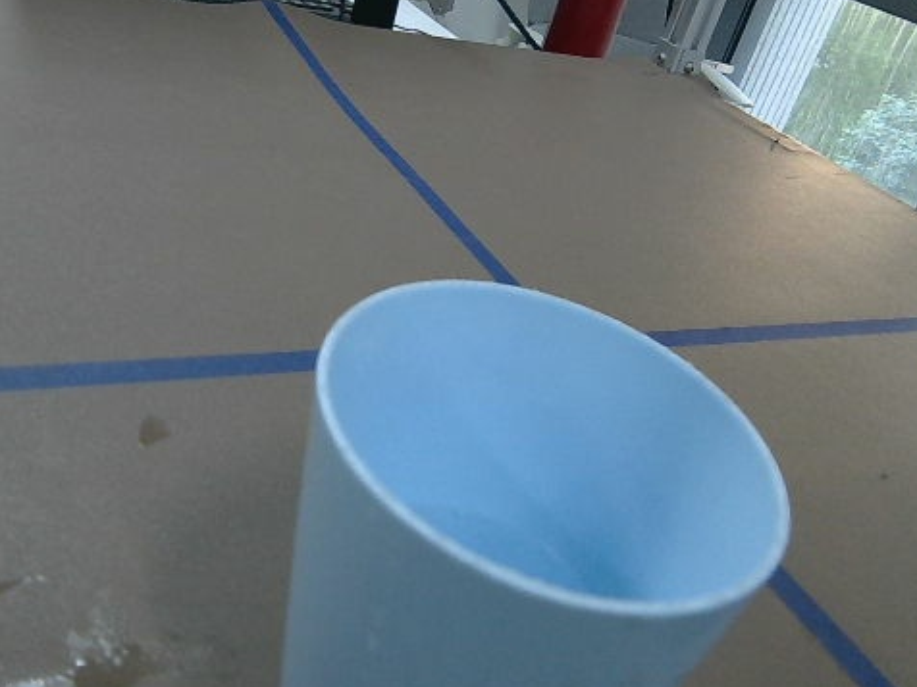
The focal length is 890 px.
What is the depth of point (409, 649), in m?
0.12
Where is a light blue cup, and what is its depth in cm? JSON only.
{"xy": [542, 512], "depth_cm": 18.7}
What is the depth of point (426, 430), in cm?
18.2
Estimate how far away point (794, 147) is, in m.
0.69
